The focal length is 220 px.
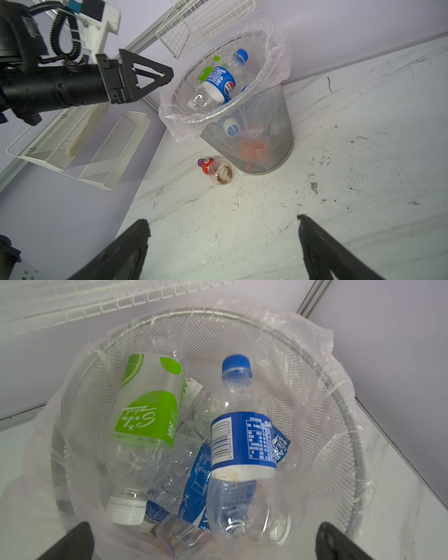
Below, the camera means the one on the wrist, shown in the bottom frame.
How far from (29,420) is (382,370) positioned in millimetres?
835

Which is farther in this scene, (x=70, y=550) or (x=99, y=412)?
(x=99, y=412)

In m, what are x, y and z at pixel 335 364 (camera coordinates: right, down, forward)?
(0.113, -0.055, 0.236)

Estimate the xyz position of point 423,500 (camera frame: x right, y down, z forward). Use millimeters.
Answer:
(453, 171, 552)

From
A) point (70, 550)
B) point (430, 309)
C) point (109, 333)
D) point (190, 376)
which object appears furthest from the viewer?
point (430, 309)

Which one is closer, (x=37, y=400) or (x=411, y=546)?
(x=37, y=400)

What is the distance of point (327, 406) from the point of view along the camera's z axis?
236 millimetres

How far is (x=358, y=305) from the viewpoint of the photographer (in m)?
0.594

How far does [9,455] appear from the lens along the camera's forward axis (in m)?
0.375

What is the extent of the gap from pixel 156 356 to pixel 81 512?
5.52 inches

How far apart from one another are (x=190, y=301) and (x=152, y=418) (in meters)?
0.128

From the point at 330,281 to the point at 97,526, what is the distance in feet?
2.414

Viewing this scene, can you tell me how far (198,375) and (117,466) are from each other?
0.163 meters

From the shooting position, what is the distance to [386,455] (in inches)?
22.86

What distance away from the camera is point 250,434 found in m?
0.206

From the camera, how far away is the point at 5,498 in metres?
0.351

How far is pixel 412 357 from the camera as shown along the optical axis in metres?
0.549

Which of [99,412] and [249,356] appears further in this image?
[249,356]

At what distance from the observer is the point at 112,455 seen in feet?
0.583

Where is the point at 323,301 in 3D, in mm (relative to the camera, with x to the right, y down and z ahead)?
(288, -329, 666)

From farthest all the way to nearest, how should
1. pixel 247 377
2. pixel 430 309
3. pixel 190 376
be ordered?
pixel 430 309 → pixel 190 376 → pixel 247 377

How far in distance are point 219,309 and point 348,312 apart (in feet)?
1.772

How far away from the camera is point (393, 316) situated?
546mm
